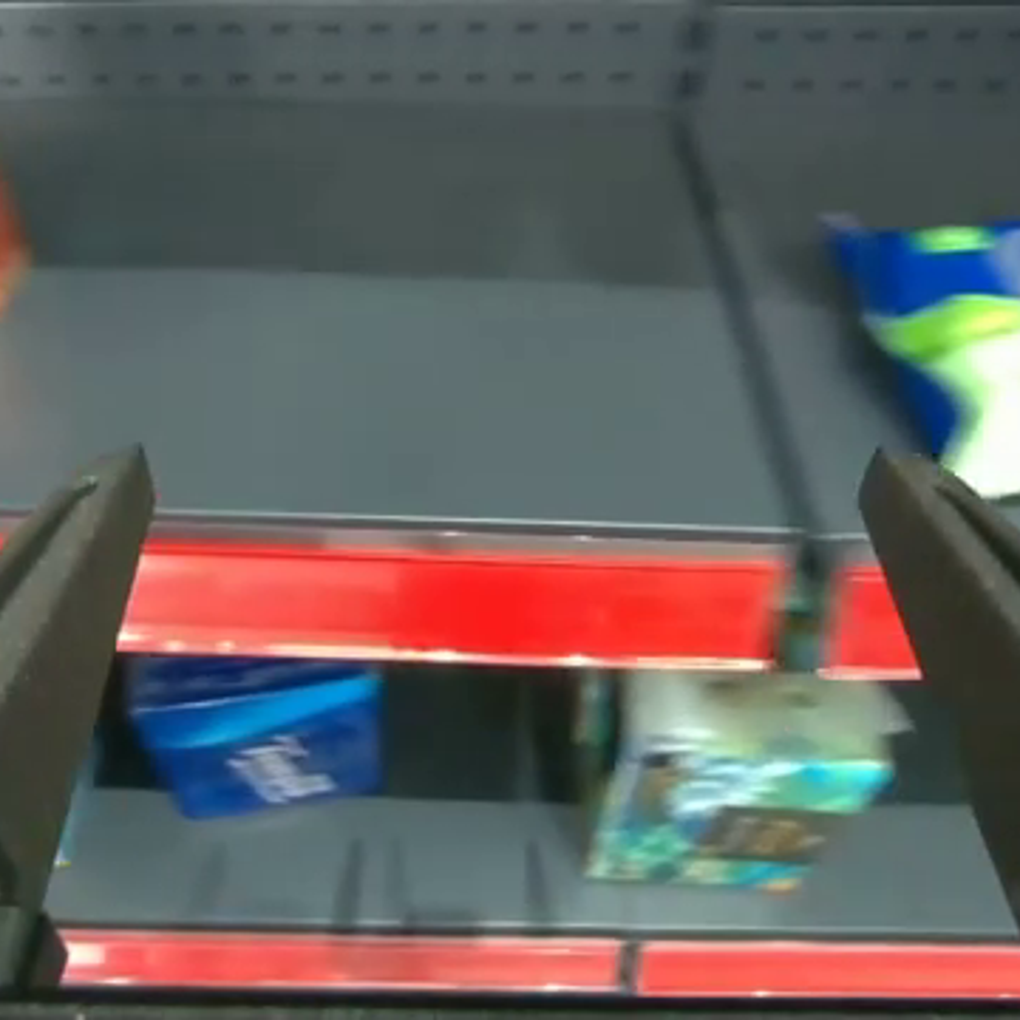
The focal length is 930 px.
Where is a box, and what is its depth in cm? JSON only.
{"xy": [253, 723], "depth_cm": 58.1}
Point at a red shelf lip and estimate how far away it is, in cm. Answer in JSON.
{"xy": [613, 607], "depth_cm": 30.3}
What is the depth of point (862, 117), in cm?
47.6
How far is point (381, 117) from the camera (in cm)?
48.4
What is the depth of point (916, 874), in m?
0.63
